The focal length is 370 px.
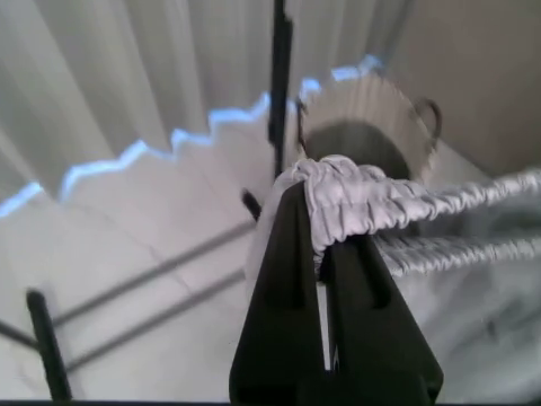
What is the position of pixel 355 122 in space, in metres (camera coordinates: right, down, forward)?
(0.273, -0.255, 1.157)

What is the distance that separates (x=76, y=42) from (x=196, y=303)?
81.9 cm

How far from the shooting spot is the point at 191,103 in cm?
134.8

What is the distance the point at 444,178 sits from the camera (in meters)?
1.406

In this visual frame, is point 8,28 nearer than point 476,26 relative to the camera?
Yes

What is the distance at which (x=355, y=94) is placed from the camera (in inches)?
43.03

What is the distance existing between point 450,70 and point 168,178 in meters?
1.164

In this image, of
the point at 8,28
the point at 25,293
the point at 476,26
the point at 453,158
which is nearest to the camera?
the point at 8,28

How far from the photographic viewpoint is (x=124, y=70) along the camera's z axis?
115.6 cm

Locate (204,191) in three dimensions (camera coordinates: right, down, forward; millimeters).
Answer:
(-239, -41, 1345)

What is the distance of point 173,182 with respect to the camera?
1363 mm

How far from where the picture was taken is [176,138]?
4.752 ft

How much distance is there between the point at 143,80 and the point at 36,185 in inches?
20.47

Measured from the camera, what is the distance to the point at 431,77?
1481mm

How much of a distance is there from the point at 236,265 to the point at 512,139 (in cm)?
109.3

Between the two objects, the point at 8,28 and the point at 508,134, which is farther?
the point at 508,134

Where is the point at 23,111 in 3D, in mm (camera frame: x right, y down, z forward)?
(-721, -268, 1079)

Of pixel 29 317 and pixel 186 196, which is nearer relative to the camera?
pixel 29 317

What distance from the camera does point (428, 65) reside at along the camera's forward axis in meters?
1.473

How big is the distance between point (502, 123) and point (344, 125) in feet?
2.081

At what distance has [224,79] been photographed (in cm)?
140.4

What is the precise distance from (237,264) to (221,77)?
711mm

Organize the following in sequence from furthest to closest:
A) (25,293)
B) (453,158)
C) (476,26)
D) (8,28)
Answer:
(453,158) → (476,26) → (25,293) → (8,28)
